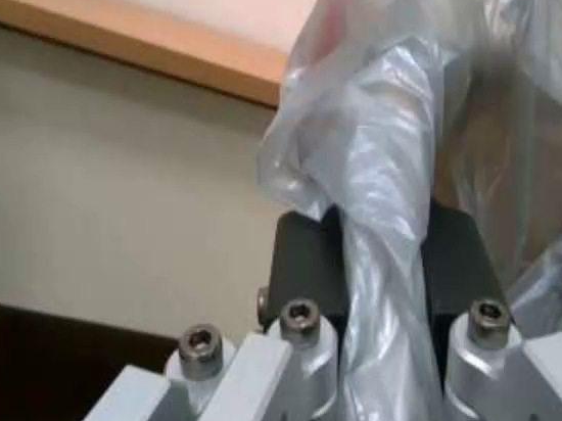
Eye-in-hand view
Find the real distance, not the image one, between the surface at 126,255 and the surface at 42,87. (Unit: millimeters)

99 millimeters

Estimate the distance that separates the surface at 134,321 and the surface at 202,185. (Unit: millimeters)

92 millimeters

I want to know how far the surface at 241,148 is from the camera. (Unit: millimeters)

346 millimeters

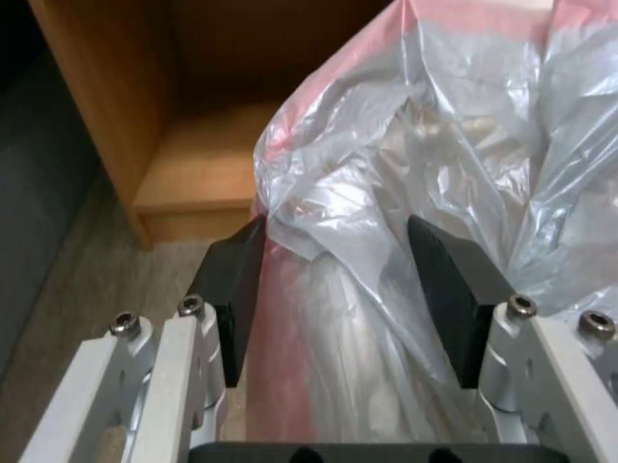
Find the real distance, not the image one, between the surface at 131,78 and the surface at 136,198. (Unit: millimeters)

123 millimeters

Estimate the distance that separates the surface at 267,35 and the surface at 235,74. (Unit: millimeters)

85 millimeters

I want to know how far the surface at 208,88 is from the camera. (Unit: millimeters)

595 millimeters

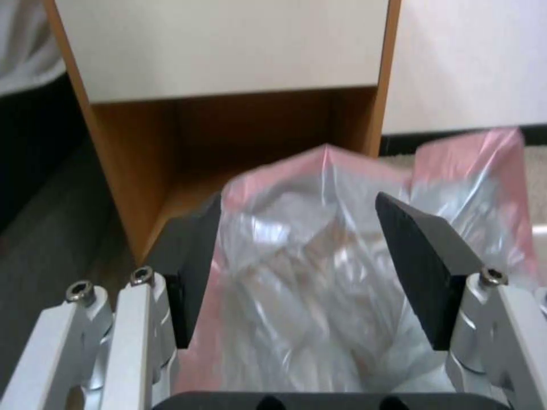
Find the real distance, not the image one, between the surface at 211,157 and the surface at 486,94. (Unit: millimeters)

709 millimeters

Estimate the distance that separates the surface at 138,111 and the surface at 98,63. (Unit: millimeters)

145 millimeters

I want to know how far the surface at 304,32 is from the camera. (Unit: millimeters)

306 millimeters

